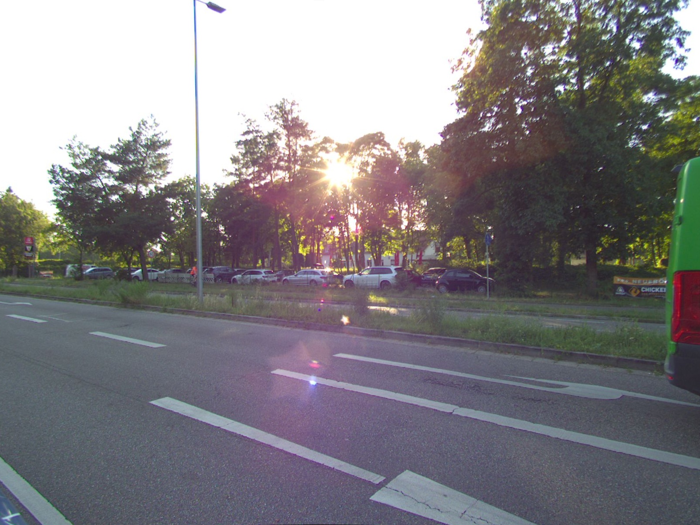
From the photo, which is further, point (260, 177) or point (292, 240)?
point (292, 240)

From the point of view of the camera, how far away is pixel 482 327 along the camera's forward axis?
27.7 ft

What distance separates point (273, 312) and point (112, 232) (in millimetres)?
28909

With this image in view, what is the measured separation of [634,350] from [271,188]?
5144cm

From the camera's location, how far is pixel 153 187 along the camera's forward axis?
39653mm

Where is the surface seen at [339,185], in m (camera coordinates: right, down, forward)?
(-1.18, -7.87, 46.03)

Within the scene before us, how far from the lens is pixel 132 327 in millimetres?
10520

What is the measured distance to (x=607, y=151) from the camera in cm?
1953

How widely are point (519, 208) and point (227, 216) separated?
1616 inches

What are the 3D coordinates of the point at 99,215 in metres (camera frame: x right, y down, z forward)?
(-21.93, -4.02, 36.92)

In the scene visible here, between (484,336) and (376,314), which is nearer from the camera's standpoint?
(484,336)

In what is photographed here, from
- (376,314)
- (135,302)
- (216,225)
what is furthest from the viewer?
(216,225)

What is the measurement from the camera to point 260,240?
53597 mm

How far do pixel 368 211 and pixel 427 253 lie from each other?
1498 inches

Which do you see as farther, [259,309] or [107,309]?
[107,309]

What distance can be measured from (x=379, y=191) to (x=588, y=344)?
127ft

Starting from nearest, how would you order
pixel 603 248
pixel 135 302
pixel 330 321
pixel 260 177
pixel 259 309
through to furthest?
1. pixel 330 321
2. pixel 259 309
3. pixel 135 302
4. pixel 603 248
5. pixel 260 177

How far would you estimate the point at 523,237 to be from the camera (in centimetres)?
2416

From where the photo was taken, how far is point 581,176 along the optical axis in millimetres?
19504

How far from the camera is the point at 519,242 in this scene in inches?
958

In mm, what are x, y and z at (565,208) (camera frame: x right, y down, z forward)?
(10335, -2543, 21746)

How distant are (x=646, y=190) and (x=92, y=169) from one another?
39.4 meters

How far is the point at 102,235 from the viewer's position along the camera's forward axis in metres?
34.4
